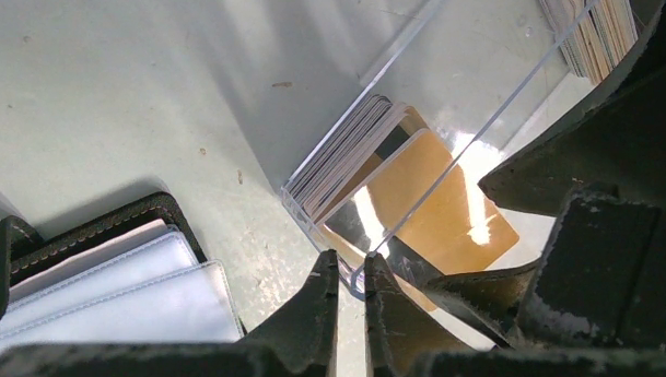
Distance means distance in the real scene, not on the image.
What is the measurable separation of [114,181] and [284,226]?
0.067 m

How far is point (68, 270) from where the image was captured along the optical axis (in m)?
0.155

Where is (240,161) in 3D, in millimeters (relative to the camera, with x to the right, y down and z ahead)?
(-34, -10, 174)

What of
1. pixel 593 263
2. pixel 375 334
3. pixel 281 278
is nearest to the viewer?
pixel 593 263

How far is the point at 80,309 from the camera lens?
16.1 cm

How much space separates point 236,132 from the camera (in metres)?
0.169

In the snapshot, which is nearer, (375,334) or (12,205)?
(375,334)

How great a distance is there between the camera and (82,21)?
13.5cm

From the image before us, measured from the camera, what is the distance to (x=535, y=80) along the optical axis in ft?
0.742

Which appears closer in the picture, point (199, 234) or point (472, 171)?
point (199, 234)

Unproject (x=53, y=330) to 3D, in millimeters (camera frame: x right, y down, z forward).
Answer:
(-93, 48, 160)

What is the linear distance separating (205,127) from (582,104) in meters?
0.120

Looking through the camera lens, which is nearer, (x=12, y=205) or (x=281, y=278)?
(x=12, y=205)

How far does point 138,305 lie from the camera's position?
17.0 cm

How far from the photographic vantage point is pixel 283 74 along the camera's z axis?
16.8 cm

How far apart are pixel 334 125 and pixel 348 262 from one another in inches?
2.11

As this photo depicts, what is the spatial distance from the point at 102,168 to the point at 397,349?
0.391 feet

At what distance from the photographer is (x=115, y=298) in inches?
6.50

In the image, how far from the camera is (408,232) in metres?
0.182

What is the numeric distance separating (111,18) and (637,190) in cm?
15.9

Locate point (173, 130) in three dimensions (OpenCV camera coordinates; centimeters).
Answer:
(-5.2, -1.9, 15.9)

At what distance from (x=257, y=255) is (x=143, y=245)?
0.157 ft

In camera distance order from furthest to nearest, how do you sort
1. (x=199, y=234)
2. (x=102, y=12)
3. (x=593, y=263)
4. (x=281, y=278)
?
1. (x=281, y=278)
2. (x=199, y=234)
3. (x=102, y=12)
4. (x=593, y=263)
